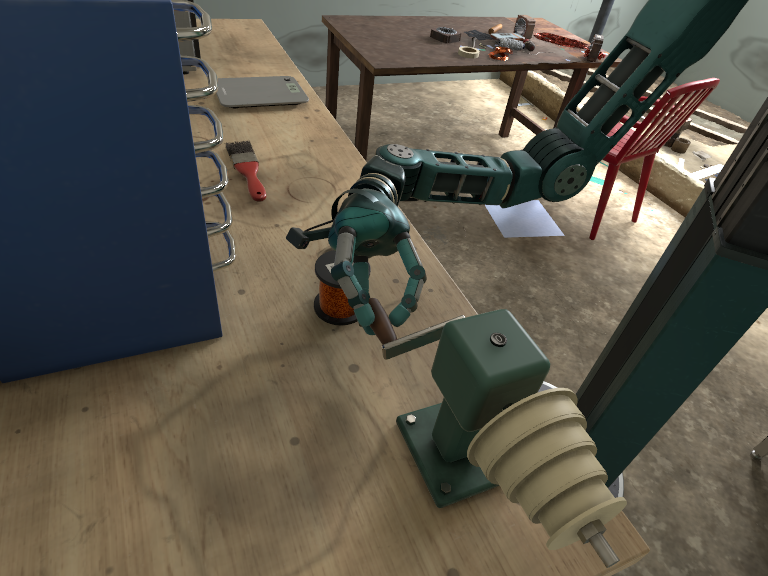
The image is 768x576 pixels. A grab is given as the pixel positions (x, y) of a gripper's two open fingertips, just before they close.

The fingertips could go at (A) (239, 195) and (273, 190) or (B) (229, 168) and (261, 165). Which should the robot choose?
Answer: B

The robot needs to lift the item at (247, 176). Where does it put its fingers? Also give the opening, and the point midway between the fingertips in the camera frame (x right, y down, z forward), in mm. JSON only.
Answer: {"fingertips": [[231, 173], [264, 170]], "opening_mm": 67, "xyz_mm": [-275, -235, 1020]}

